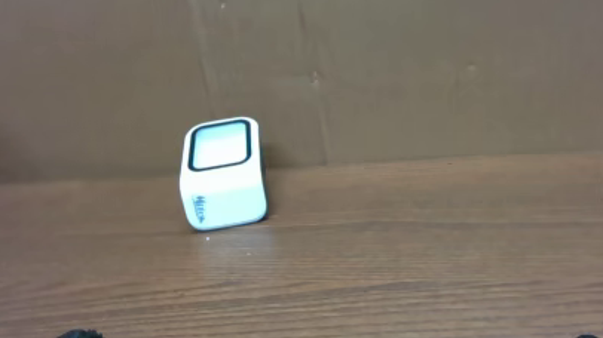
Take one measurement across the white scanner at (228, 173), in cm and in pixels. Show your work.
Real span ≈ 8.9 cm
Edge pixels: (180, 179), (264, 169)
Span in pixels = √((264 − 180)² + (179 − 169)²) = 85 px
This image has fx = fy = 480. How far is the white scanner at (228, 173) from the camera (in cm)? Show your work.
Depth = focal length × real span ÷ span in pixels = 480 × 8.9 ÷ 85 = 50.3 cm
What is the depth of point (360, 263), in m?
0.438
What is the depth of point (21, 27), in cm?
65.2
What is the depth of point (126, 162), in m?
0.721
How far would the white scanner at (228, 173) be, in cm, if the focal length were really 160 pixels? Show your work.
Depth = focal length × real span ÷ span in pixels = 160 × 8.9 ÷ 85 = 16.8 cm
